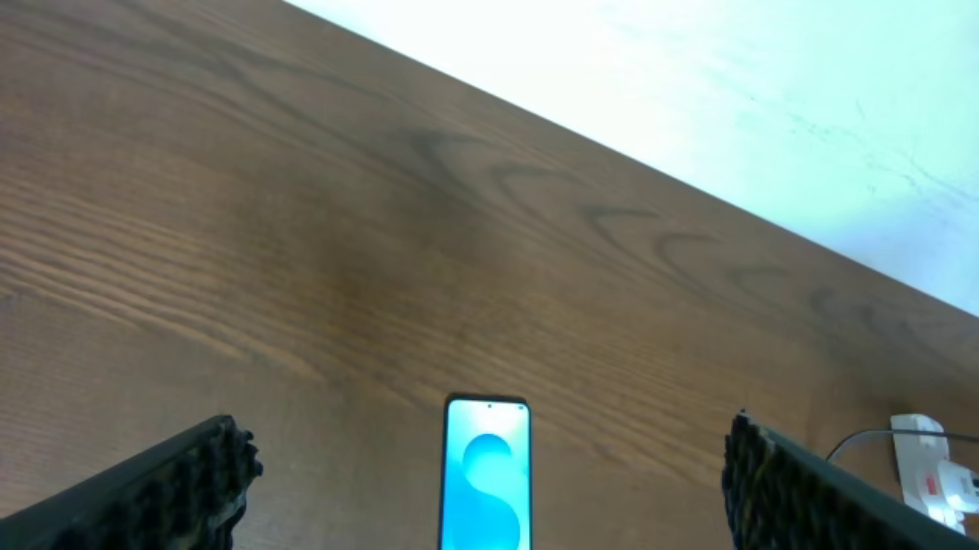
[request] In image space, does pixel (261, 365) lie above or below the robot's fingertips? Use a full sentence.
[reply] Pixel (261, 365) appears above the robot's fingertips in the picture.
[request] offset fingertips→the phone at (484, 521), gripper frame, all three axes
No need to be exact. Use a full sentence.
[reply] Relative to the jaws and in their own frame, the phone at (484, 521) is 0 in left, 11 in down and 7 in forward.
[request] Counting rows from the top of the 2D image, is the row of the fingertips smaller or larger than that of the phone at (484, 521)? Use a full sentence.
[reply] The row number is smaller for the fingertips.
